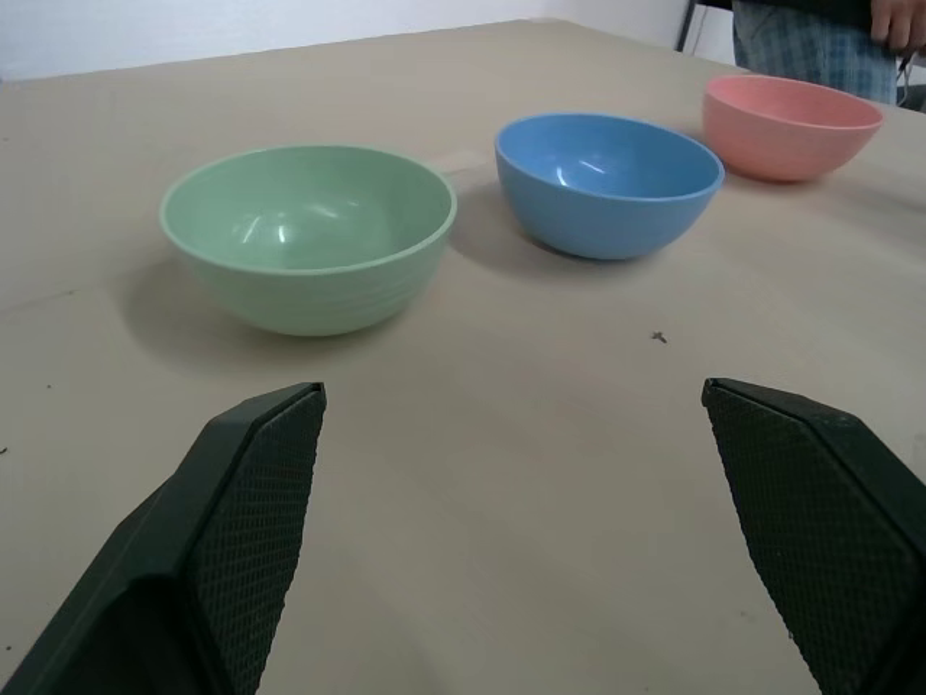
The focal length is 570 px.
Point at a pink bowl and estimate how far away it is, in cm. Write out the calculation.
Location: (776, 129)
Edge pixels: (704, 117), (865, 144)
Apparent size = sqrt((865 - 704)^2 + (144 - 117)^2) = 163 px
True size ≈ 11.8 cm
Depth = focal length * true size / apparent size = 570 * 11.8 / 163 = 41.3 cm
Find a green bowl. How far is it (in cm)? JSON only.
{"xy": [310, 239], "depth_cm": 31.5}
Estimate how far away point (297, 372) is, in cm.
24.9
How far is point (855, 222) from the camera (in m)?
0.41
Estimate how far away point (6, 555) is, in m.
0.18
